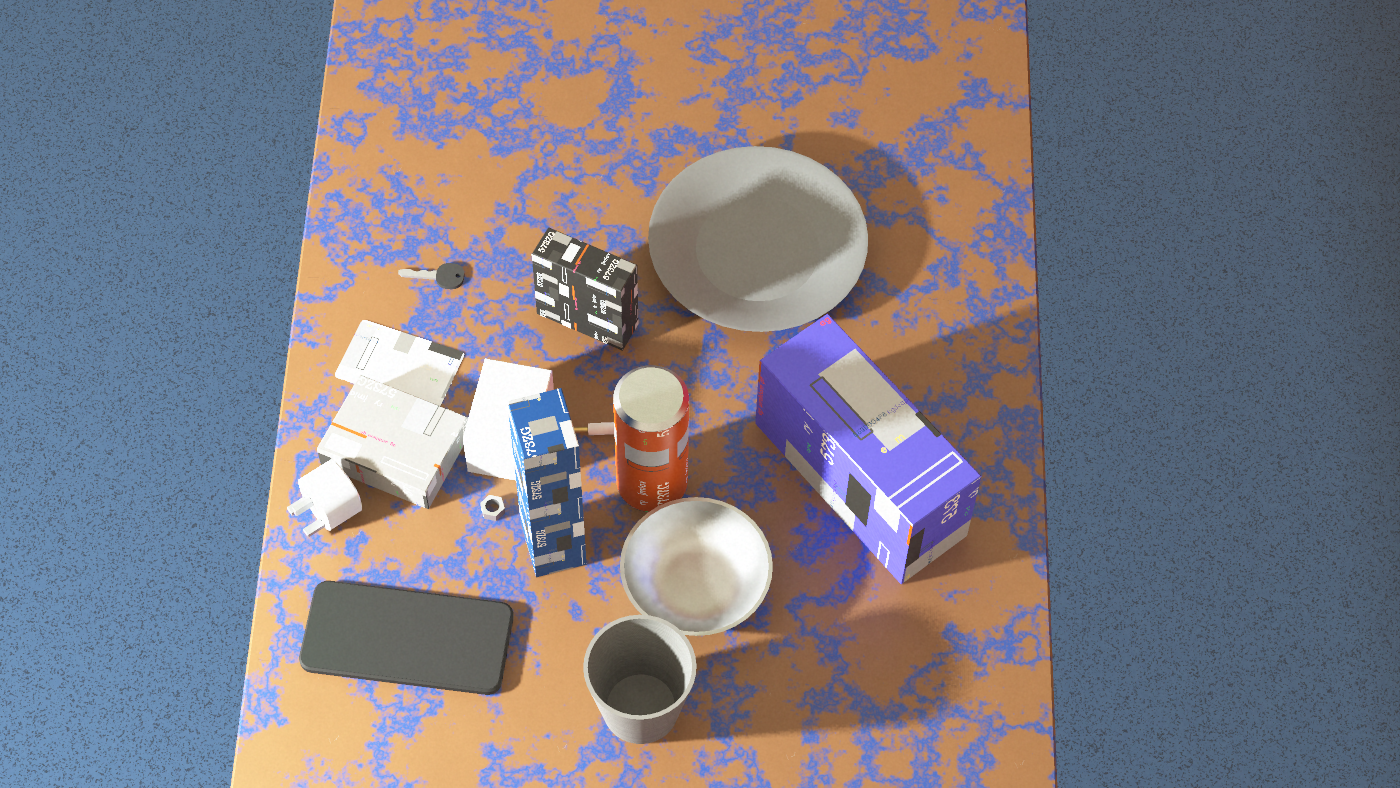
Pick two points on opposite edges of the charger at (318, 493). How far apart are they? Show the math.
True span ~ 4.2 cm
Endpoints: (306, 475), (338, 524)
Span in the image = sqrt((338 - 306)**2 + (524 - 475)**2) = 59 px
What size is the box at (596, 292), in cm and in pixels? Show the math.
True span ~ 8.5 cm
Endpoints: (533, 266), (637, 310)
Span in the image = sqrt((637 - 533)**2 + (310 - 266)**2) = 113 px
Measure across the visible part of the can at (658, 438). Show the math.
True span ~ 5.1 cm
Endpoints: (615, 438), (688, 438)
Span in the image = 688 - 615 = 73 px
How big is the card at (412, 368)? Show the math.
True span ~ 8.5 cm
Endpoints: (348, 347), (451, 381)
Span in the image = sqrt((451 - 348)**2 + (381 - 347)**2) = 108 px
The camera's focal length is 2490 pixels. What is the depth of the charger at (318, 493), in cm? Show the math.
Depth = focal length * true span / span in the image = 2490 * 4.2 / 59 = 177.3 cm
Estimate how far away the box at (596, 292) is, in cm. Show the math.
Depth = focal length * true span / span in the image = 2490 * 8.5 / 113 = 187.3 cm
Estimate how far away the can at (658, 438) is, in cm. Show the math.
Depth = focal length * true span / span in the image = 2490 * 5.1 / 73 = 174.0 cm
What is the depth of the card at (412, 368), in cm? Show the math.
Depth = focal length * true span / span in the image = 2490 * 8.5 / 108 = 196.0 cm
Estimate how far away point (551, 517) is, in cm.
173.9
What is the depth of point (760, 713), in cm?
176.7
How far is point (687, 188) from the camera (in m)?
1.965
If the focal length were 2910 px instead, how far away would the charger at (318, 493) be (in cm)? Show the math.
Depth = focal length * true span / span in the image = 2910 * 4.2 / 59 = 207.2 cm
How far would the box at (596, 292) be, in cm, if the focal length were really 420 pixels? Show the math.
Depth = focal length * true span / span in the image = 420 * 8.5 / 113 = 31.6 cm
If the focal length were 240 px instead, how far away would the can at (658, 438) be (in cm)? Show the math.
Depth = focal length * true span / span in the image = 240 * 5.1 / 73 = 16.8 cm
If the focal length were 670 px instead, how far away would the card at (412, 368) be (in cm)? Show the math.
Depth = focal length * true span / span in the image = 670 * 8.5 / 108 = 52.7 cm
